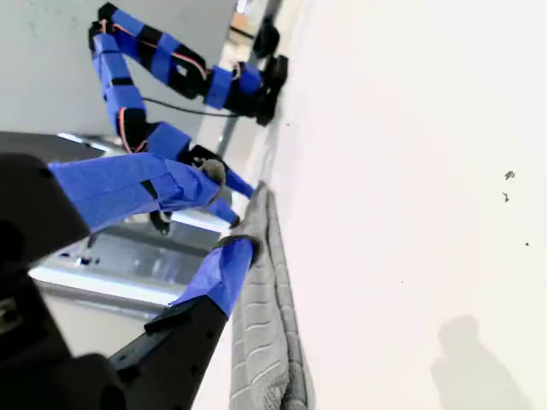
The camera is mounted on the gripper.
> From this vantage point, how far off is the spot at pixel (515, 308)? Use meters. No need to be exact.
Its depth is about 0.13 meters.
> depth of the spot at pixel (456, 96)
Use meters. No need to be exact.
It's roughly 0.19 meters from the lens.
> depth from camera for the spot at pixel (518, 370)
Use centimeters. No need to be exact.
Depth: 12 centimeters.
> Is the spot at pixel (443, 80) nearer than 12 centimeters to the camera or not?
no
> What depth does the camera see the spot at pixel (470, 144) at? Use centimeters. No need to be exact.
That's 17 centimeters.
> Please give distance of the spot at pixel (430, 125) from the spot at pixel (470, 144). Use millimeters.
Just about 38 millimeters.
